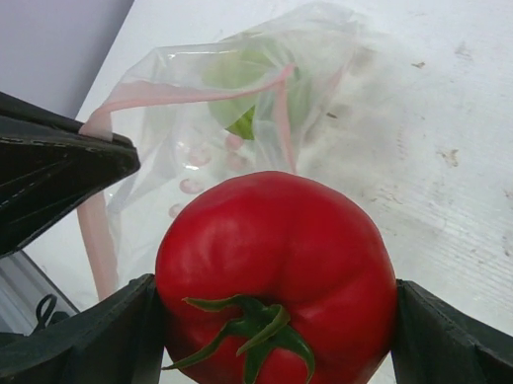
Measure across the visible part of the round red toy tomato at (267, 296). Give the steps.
Actual size ~ 6.7 cm
Edge pixels: (168, 316), (393, 271)
Size in pixels = sqrt((393 - 168)**2 + (316 - 271)**2) = 229 px
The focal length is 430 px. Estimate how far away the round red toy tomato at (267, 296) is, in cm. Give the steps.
Distance = focal length * actual size / size in pixels = 430 * 6.7 / 229 = 12.6 cm
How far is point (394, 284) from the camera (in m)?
0.131
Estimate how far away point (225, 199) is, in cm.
12.1
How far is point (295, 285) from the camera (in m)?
0.117
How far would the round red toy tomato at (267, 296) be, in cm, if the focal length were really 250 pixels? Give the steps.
Distance = focal length * actual size / size in pixels = 250 * 6.7 / 229 = 7.3 cm
